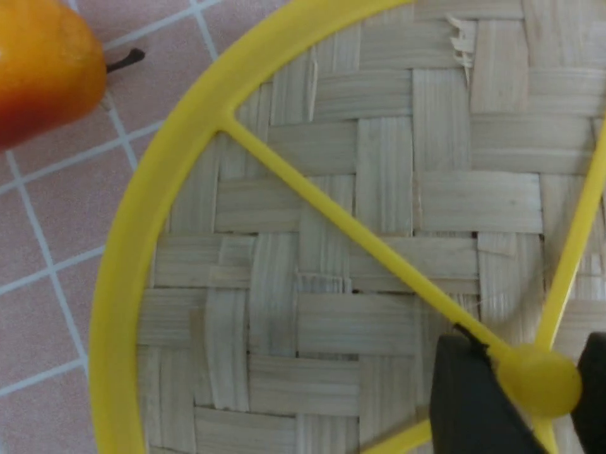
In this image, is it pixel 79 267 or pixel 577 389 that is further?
pixel 79 267

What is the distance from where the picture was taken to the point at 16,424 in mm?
250

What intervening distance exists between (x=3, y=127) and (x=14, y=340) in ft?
0.34

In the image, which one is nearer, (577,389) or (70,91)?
(577,389)

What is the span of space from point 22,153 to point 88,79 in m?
0.06

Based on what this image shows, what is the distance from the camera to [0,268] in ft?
0.85

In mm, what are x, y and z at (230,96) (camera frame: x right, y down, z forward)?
(-20, -36, 157)

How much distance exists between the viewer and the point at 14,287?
260 mm

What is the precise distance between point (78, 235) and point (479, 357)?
0.20m

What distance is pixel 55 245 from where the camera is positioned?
258mm

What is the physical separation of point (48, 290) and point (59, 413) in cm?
5.4

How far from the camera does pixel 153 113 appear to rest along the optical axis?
255mm

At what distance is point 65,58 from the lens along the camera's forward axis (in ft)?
0.70

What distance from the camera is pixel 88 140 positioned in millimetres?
258

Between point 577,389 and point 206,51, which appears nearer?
point 577,389

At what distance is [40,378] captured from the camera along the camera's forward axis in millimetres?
252

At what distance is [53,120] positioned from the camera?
0.23m

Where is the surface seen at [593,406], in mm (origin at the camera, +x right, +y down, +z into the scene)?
(53, 33, 103)

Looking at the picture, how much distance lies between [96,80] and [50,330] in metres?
0.11

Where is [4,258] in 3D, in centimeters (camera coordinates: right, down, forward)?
(-13.6, 1.4, 26.0)

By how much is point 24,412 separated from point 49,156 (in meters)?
0.12
